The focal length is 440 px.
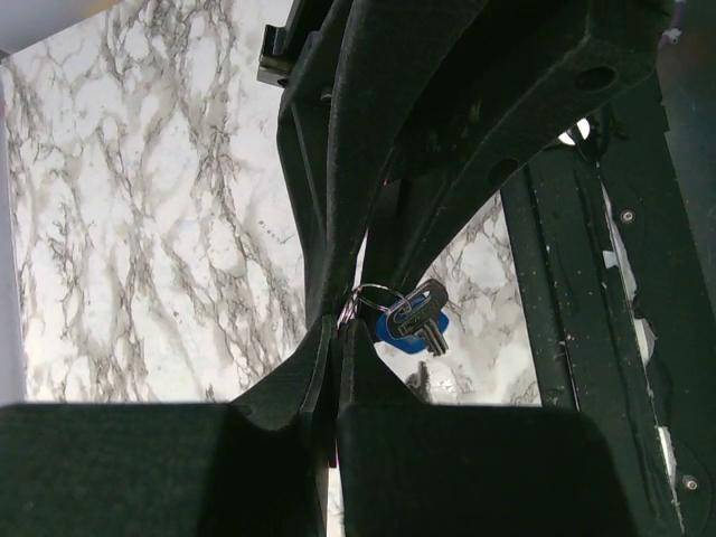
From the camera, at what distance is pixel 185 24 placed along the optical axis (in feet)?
1.918

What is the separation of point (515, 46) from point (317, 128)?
0.221 feet

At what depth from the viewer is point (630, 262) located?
1.329ft

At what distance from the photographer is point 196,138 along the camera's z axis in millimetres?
568

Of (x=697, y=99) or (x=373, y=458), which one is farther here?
(x=697, y=99)

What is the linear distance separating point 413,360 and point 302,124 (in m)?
0.358

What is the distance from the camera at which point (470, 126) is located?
10.9cm

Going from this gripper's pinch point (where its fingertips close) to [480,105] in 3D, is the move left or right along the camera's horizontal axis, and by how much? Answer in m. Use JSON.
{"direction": "right", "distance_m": 0.036}

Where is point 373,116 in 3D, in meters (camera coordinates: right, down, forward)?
(0.003, -0.036, 0.100)

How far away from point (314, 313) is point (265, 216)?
15.77 inches

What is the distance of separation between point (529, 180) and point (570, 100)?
37.0 cm

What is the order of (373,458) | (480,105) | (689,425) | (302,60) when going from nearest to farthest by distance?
(373,458), (480,105), (302,60), (689,425)

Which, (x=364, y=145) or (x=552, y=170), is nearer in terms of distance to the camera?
(x=364, y=145)

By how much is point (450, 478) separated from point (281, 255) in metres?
0.501

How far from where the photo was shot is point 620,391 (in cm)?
40.3

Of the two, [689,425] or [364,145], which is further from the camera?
[689,425]

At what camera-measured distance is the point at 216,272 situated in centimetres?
54.7

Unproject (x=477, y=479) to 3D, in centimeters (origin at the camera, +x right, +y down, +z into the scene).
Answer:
(0.8, 1.5, 3.1)

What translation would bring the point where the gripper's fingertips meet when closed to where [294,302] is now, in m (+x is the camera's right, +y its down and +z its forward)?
(-0.071, 0.015, 0.362)

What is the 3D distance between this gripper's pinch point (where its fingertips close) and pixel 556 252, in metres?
0.345

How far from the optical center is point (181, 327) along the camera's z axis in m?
0.559

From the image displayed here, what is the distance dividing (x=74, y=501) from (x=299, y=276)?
1.588 ft

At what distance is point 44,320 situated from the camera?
25.13 inches

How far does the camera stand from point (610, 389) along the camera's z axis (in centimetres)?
40.5

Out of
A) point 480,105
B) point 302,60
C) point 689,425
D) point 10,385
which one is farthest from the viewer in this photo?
point 10,385

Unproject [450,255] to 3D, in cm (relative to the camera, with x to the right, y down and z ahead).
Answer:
(9.2, -1.9, 45.8)

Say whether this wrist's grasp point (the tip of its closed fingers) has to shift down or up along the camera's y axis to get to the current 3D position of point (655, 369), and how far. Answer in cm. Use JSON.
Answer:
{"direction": "down", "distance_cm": 6.8}
